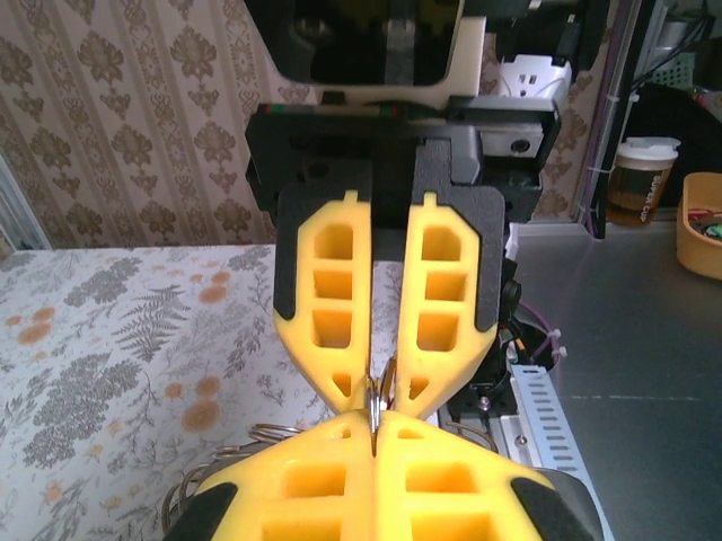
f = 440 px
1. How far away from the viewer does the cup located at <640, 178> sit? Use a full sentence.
The range from the camera to the cup located at <640, 178> is 696 millimeters.
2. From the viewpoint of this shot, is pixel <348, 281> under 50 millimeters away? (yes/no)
No.
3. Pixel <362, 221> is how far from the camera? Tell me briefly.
The photo places pixel <362, 221> at a depth of 123 millimeters.
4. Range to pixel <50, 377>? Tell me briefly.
The distance from the camera to pixel <50, 377> is 529 millimeters.
